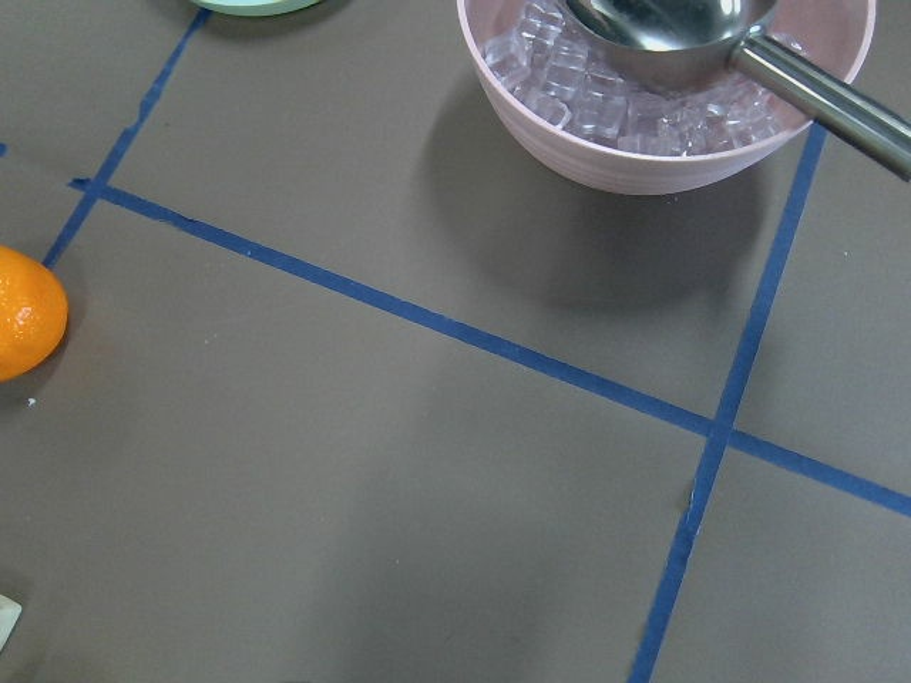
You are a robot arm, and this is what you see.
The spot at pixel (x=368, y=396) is 0 inches above the work surface.
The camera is 14 inches above the work surface.
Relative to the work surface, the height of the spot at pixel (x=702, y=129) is 2 inches.
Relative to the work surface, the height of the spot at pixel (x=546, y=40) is 2 inches.
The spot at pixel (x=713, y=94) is 2 inches above the work surface.
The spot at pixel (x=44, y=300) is 1 inch above the work surface.
